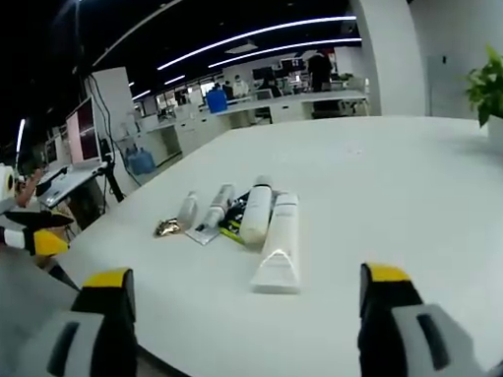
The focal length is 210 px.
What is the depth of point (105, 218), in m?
0.517
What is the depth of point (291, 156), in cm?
63.6
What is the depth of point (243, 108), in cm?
268.3
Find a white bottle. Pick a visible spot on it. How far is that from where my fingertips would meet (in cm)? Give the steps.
Where the fingertips would meet: at (263, 262), depth ≈ 12.8 cm
White bottle: at (253, 228), depth ≈ 29.8 cm
Forward = object depth − fingertip depth = 29.8 − 12.8 = 17.0 cm
Right of the fingertips ≈ -0.1 cm
Down from the fingertips ≈ 2.0 cm
Total distance = √(forward² + right² + down²) = √(17.0² + (-0.1)² + 2.0²) = 17.1 cm
